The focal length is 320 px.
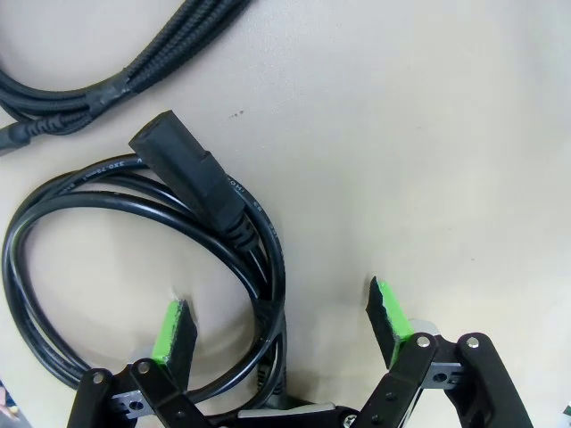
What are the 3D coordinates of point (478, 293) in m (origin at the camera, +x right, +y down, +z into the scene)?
(0.110, 0.043, 0.161)

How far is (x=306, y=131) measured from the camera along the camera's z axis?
128 mm

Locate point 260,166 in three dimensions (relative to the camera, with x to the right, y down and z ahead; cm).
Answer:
(-1.1, -2.1, 13.1)

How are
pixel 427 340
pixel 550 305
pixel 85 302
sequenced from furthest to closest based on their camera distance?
pixel 550 305, pixel 85 302, pixel 427 340

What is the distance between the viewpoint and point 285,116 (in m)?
0.12

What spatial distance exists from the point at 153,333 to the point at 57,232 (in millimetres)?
73

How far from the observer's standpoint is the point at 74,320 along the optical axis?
0.15 m

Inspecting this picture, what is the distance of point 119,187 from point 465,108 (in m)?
0.16

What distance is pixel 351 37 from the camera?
0.12 m

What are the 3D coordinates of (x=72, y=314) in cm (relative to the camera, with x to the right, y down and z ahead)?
(-12.1, 5.4, 14.9)

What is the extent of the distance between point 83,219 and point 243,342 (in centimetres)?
10.1

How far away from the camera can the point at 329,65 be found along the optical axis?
0.392ft

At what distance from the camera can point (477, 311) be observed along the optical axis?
16.5 centimetres

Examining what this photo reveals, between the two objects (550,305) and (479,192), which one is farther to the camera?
(550,305)

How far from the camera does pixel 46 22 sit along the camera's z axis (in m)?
0.10

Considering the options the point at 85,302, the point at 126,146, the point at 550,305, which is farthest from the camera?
the point at 550,305

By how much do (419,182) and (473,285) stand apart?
73 millimetres

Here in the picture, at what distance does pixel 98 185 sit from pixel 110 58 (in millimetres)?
56

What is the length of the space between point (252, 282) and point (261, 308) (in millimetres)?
13

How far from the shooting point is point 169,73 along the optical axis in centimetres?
11.1

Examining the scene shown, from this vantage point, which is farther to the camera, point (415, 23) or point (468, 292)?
point (468, 292)

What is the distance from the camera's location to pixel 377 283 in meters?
0.14

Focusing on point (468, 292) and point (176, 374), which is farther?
point (468, 292)
